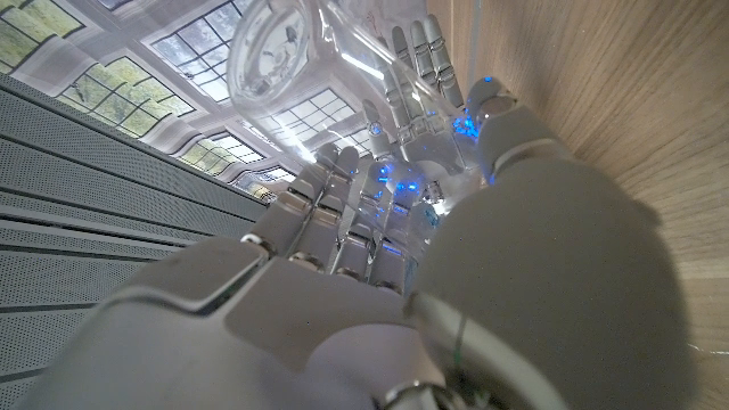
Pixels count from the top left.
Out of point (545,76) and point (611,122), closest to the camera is point (611,122).
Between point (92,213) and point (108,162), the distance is 27.7 cm.
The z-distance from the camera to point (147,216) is 136.4 cm.
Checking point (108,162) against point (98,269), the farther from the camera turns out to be point (108,162).
